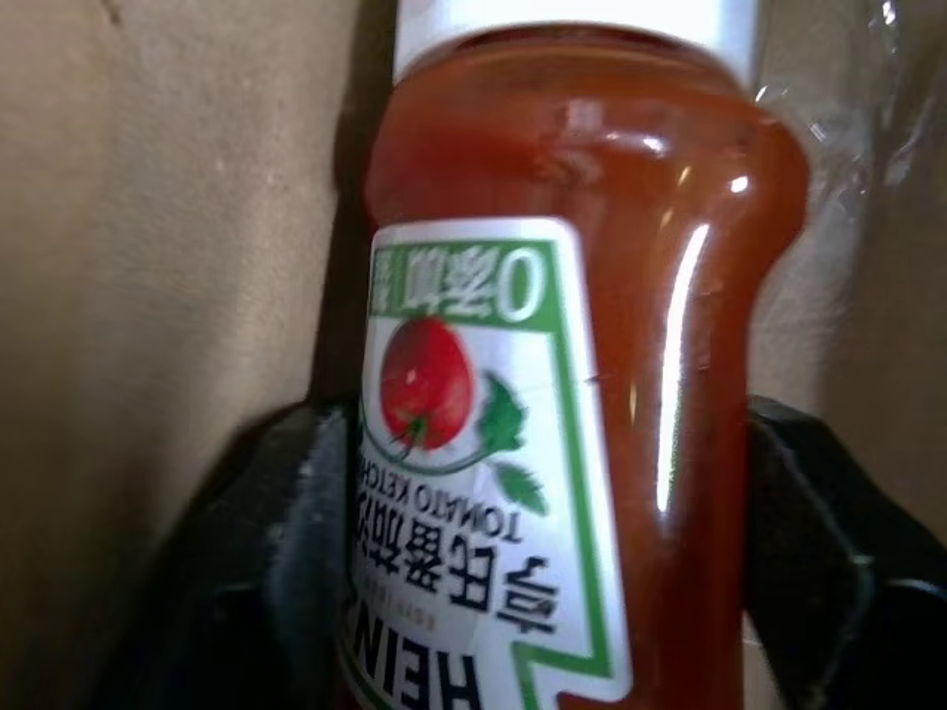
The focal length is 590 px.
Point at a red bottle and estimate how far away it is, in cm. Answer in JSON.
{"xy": [586, 200], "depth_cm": 6.5}
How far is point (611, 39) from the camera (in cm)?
6.9
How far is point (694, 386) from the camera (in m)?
0.07
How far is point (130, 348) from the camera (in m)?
0.07
